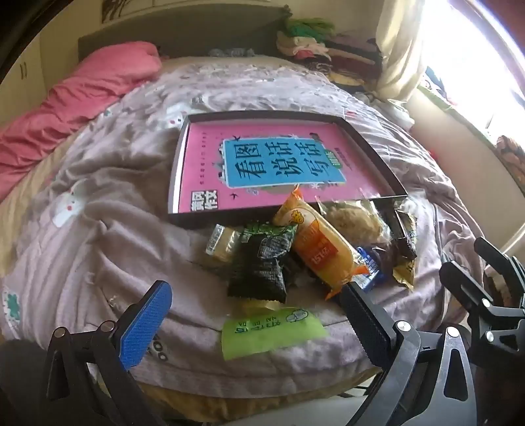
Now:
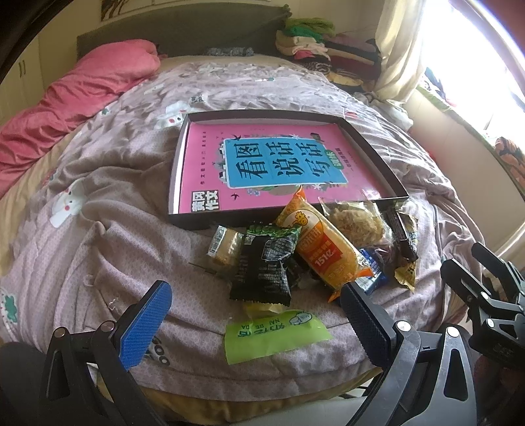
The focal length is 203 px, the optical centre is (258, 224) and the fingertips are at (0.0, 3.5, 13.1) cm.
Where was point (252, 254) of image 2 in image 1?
[249, 251]
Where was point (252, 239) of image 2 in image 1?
[248, 237]
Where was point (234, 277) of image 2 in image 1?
[232, 274]
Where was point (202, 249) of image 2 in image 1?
[200, 247]
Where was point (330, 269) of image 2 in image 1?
[327, 267]
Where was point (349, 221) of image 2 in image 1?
[346, 219]
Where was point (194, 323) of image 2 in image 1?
[192, 320]
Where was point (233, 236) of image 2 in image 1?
[231, 234]
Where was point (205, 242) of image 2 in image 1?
[203, 240]
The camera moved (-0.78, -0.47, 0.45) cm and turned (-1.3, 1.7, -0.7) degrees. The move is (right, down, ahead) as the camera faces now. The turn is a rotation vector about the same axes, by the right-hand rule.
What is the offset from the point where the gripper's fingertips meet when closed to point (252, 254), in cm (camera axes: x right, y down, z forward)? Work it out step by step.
Match in image 1: (249, 251)
Lens distortion: small
Without the rotation = (249, 251) rotated by (1.3, -1.7, 0.7) degrees = (243, 246)
Disparity in x = 243 − 252 = -9 px, too small to triangulate
Estimated depth ≈ 15.1 cm
Right of the camera = (x − centre x) × depth / focal length = (252 − 258) × 15.1 / 203 = -0.4 cm
Down from the camera = (y − centre y) × depth / focal length = (254 − 224) × 15.1 / 203 = 2.2 cm
From the fingertips = (right, down, depth) − fingertips = (-0.4, 2.2, 15.1) − (0.0, 3.5, 13.1) = (-0.4, -1.3, 2.0) cm
Would closing now pinch that exact spot? no
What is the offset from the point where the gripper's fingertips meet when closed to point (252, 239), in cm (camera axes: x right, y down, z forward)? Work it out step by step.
Match in image 1: (248, 237)
Lens distortion: small
Without the rotation = (248, 237) rotated by (1.3, -1.7, 0.7) degrees = (242, 232)
Disparity in x = 242 − 252 = -10 px
Pixels from centre = 242 − 258 = -16 px
Depth = (focal length × move right − pixels from centre × move ahead) / disparity = (203 × (-0.78) − (-16) × 0.45) / (-10) = (-158.34 − (-7.2)) / (-10) = -151.14 / (-10) = 15.1 cm
Right of the camera = (x − centre x) × depth / focal length = (252 − 258) × 15.1 / 203 = -0.4 cm
Down from the camera = (y − centre y) × depth / focal length = (239 − 224) × 15.1 / 203 = 1.1 cm
From the fingertips = (right, down, depth) − fingertips = (-0.4, 1.1, 15.1) − (0.0, 3.5, 13.1) = (-0.4, -2.4, 2.0) cm
Would closing now pinch that exact spot? no
